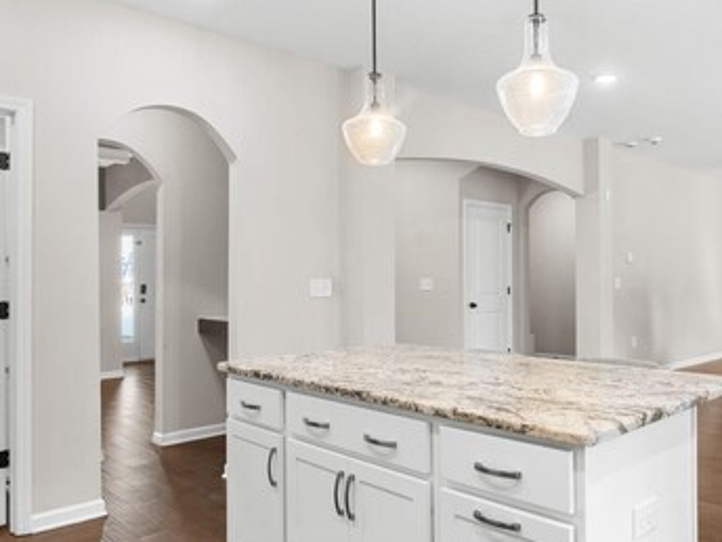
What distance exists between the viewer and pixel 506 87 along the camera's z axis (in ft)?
6.85

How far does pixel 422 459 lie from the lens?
6.15 ft

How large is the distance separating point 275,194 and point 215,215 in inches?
54.8

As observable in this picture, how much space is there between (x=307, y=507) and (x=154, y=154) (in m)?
3.64

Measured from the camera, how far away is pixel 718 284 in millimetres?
8898

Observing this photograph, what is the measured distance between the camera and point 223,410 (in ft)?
17.8

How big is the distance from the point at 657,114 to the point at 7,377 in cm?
511

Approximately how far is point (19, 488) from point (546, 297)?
6934 millimetres

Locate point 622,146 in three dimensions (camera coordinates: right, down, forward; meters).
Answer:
(2.90, -1.39, 6.85)

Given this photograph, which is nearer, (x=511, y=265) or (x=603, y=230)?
(x=603, y=230)

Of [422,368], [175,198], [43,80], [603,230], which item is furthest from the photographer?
[603,230]

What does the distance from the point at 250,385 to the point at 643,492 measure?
4.99ft

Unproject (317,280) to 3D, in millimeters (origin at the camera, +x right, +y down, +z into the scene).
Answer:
(-267, 61, 4473)

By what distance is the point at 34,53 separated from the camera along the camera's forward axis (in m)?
3.49

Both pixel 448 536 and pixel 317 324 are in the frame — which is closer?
pixel 448 536

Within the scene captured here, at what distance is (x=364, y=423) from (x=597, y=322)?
16.3 feet

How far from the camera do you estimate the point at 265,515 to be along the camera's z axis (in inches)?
101

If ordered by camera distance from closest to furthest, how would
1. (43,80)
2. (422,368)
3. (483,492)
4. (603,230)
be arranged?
(483,492), (422,368), (43,80), (603,230)

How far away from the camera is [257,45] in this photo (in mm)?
4194

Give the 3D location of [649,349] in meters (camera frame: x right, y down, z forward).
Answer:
(3.53, 0.97, 7.55)

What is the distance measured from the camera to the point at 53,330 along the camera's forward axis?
3565mm

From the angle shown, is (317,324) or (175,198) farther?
(175,198)

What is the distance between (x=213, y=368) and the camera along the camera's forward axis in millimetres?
5365
